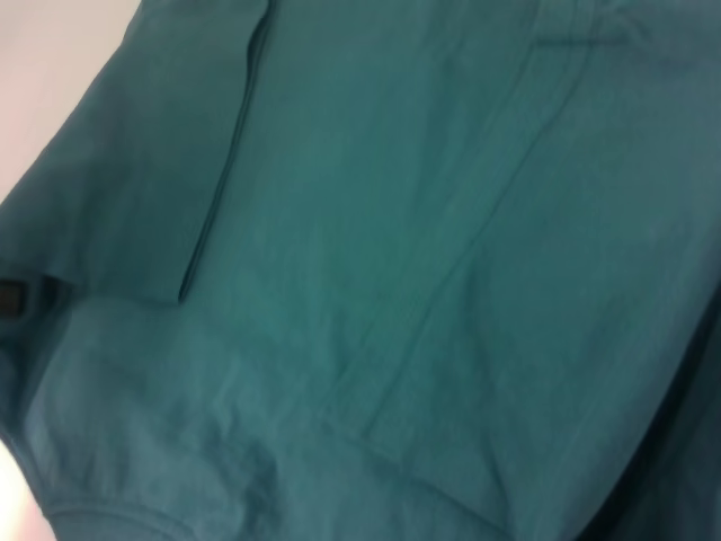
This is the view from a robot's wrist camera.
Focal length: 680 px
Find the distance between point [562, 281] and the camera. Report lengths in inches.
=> 9.5
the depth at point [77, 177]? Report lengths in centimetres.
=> 39.9
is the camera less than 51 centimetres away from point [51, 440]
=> Yep
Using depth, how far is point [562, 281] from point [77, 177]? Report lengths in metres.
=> 0.291
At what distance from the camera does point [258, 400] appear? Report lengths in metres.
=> 0.296
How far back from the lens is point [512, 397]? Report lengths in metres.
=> 0.238
